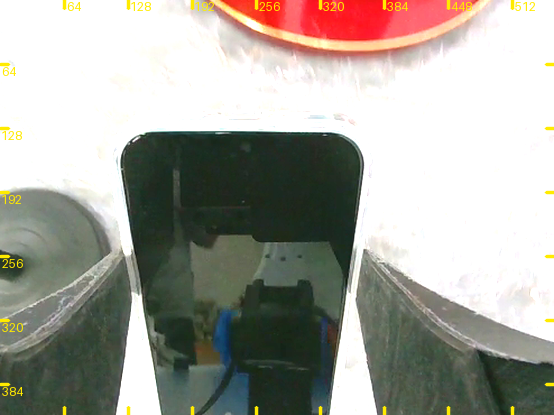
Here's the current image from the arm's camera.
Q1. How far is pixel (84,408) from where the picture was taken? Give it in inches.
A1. 3.7 inches, roughly.

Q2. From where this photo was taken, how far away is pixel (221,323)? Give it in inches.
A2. 6.2 inches from the camera.

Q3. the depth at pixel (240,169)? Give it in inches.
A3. That's 5.2 inches.

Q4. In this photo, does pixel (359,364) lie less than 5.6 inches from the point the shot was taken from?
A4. no

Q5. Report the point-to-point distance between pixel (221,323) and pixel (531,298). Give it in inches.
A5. Roughly 9.5 inches in a straight line.

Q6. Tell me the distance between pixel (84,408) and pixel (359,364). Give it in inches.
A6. It comes to 8.6 inches.

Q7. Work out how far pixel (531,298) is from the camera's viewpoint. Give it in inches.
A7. Approximately 12.0 inches.

